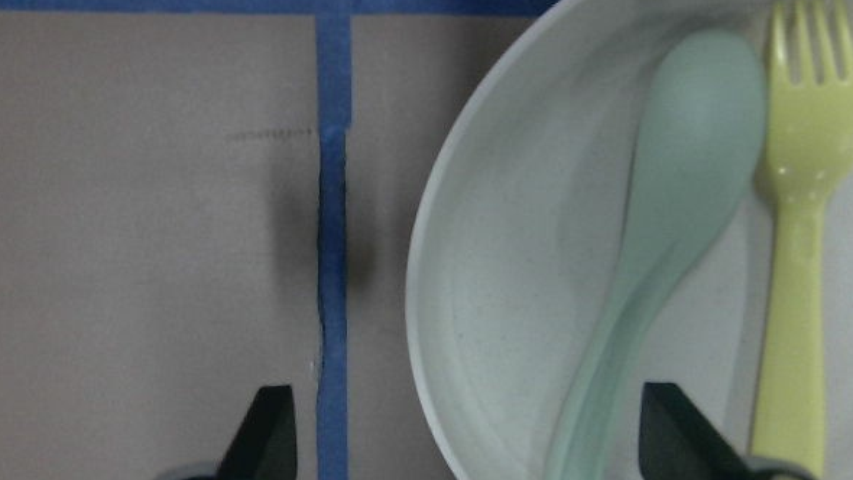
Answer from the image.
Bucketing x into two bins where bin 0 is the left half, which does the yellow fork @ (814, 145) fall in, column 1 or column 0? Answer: Column 1.
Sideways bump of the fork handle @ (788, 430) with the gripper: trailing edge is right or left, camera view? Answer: Left.
